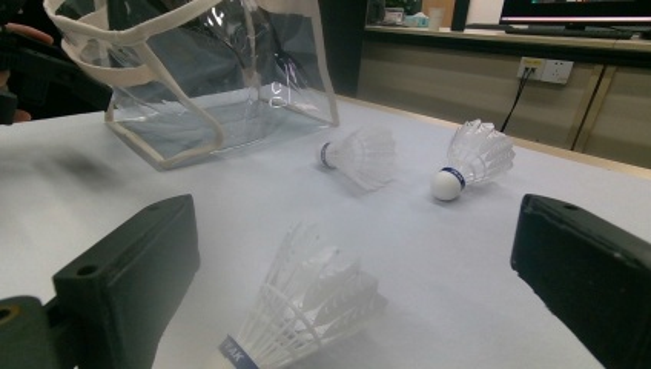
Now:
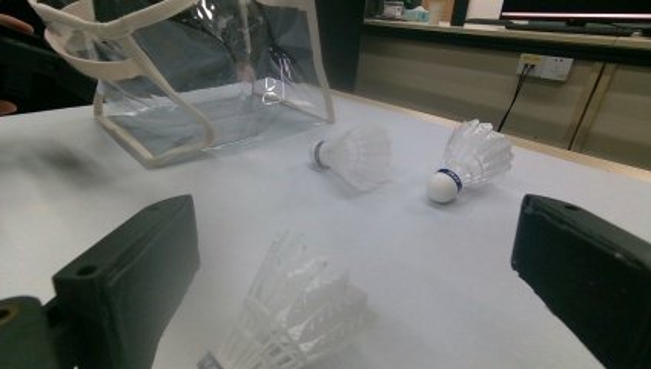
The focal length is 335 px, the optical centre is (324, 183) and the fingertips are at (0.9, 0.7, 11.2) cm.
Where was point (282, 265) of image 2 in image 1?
[297, 254]
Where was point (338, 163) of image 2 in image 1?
[344, 164]
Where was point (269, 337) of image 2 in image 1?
[285, 321]
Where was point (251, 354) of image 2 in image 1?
[268, 337]
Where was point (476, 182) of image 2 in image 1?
[479, 180]
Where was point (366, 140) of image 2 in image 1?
[370, 141]
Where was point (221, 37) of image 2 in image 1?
[231, 43]
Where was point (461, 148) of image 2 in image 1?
[463, 147]
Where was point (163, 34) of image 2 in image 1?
[174, 41]
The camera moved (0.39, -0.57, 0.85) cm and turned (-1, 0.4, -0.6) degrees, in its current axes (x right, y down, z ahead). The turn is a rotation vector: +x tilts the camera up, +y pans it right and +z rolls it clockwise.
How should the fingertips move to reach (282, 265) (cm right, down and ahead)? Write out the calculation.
Match in image 1: (297, 254)
Lens distortion: small
With the camera's turn undone = (297, 254) rotated by (1, -0.4, 0.6) degrees = (294, 248)
Disparity in y = 248 − 265 = -17 px
Pixels from centre = 248 − 183 = 65 px
Depth = (focal length × move down − pixels from centre × move ahead) ÷ disparity = (335 × (-0.57) − 65 × 0.85) ÷ (-17) = (-190.95 − 55.25) ÷ (-17) = -246.2 ÷ (-17) = 14.5 cm
Right of the camera = (x − centre x) × depth ÷ focal length = (282 − 324) × 14.5 ÷ 335 = -1.8 cm
Down from the camera = (y − centre y) × depth ÷ focal length = (265 − 183) × 14.5 ÷ 335 = 3.5 cm
Offset = (right, down, depth) − fingertips = (-1.8, 3.5, 14.5) − (0.9, 0.7, 11.2) = (-2.7, 2.8, 3.3) cm
Would the fingertips close on that exact spot? no
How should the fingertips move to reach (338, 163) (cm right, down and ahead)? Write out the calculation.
Match in image 1: (344, 164)
Lens distortion: small
With the camera's turn undone = (344, 164) rotated by (1, -0.4, 0.6) degrees = (342, 158)
Disparity in y = 158 − 163 = -5 px, too small to triangulate
Depth by eye ≈ 29.5 cm
Right of the camera = (x − centre x) × depth ÷ focal length = (338 − 324) × 29.5 ÷ 335 = 1.2 cm
Down from the camera = (y − centre y) × depth ÷ focal length = (163 − 183) × 29.5 ÷ 335 = -1.8 cm
Offset = (right, down, depth) − fingertips = (1.2, -1.8, 29.5) − (0.9, 0.7, 11.2) = (0.3, -2.5, 18.3) cm
Would the fingertips close on that exact spot? no
